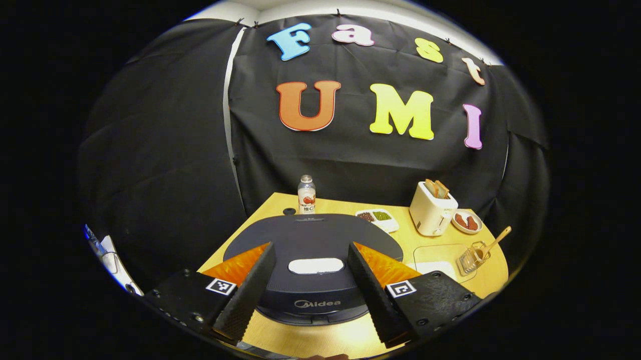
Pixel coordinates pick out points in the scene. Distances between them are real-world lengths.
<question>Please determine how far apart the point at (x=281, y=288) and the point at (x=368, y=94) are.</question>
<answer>76.9 centimetres</answer>
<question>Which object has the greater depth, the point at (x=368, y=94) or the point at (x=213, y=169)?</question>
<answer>the point at (x=213, y=169)</answer>
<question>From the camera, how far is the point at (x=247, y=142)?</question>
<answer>74.7 centimetres</answer>
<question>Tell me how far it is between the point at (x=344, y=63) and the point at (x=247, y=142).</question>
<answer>66.2 centimetres</answer>
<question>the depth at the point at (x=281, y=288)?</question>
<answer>9.7 centimetres</answer>
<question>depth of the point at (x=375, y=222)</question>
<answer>54.3 centimetres</answer>
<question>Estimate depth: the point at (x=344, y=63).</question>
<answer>53.7 centimetres</answer>
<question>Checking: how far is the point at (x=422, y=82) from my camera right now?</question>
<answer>49.8 centimetres</answer>
